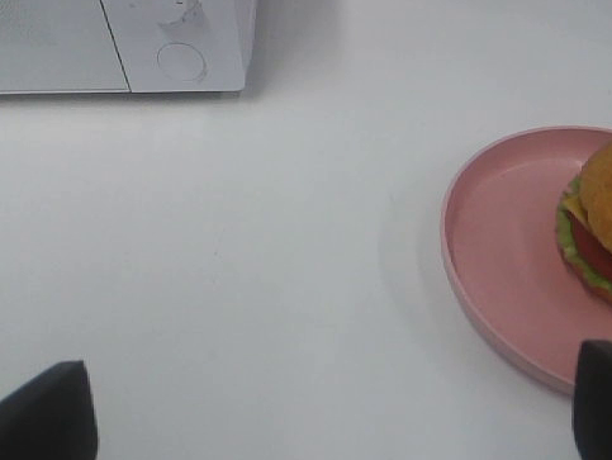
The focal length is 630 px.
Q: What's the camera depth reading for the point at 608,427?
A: 0.107 m
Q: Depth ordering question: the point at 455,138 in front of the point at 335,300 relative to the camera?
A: nope
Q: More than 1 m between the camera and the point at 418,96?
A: nope
